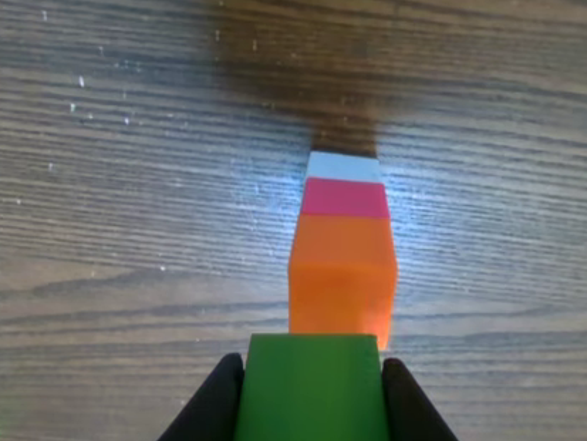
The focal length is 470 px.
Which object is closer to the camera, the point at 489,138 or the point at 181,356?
the point at 489,138

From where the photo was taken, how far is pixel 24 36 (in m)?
0.169

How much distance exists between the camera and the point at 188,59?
0.167 metres

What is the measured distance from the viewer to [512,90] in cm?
16.0

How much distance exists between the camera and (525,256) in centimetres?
18.7

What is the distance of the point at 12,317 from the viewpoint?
227 millimetres

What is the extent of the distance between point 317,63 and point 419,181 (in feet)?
0.191

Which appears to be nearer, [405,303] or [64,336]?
[405,303]

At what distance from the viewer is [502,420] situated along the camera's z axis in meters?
0.227

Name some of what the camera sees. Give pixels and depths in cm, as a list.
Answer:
- pink cube (343, 198): 14.0 cm
- pale cube (343, 165): 16.5 cm
- orange cube (343, 279): 11.4 cm
- green cube (307, 413): 8.1 cm

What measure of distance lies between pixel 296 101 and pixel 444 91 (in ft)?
0.172

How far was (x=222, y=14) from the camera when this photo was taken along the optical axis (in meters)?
0.160

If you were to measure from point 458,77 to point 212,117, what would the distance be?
89 millimetres

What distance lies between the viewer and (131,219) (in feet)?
0.647

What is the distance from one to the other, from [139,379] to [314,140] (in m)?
0.154

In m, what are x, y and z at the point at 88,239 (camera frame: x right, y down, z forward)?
(-0.087, 0.008, 0.204)

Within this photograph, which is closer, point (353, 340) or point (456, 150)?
point (353, 340)

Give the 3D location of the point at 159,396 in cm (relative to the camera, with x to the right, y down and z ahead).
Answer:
(-6.9, 9.1, 24.2)
